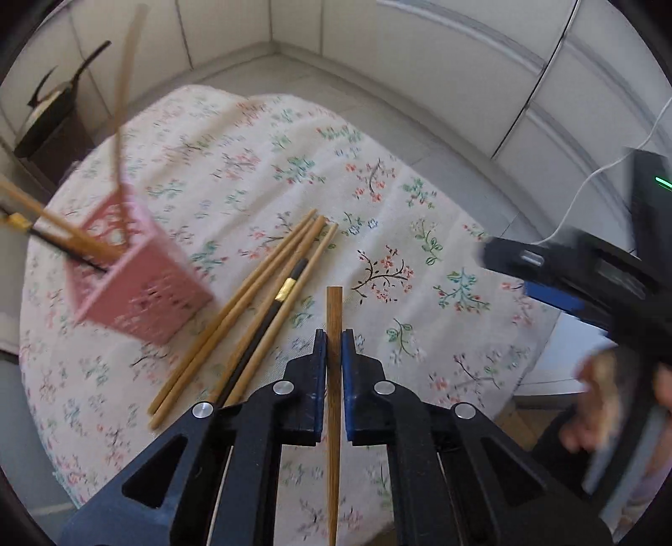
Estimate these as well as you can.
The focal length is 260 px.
> Find the depth of the pink perforated basket. Answer in cm. A rough figure will do. Reply in plain English.
That's 11 centimetres.
> Is there a floral tablecloth in view? Answer yes or no.
yes
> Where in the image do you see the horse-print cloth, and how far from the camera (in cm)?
The camera can't see the horse-print cloth from here.
> What's the z-distance of point (458, 159) from the camera, in cm? A rough figure will do. Reply in plain English.
Roughly 66 centimetres.
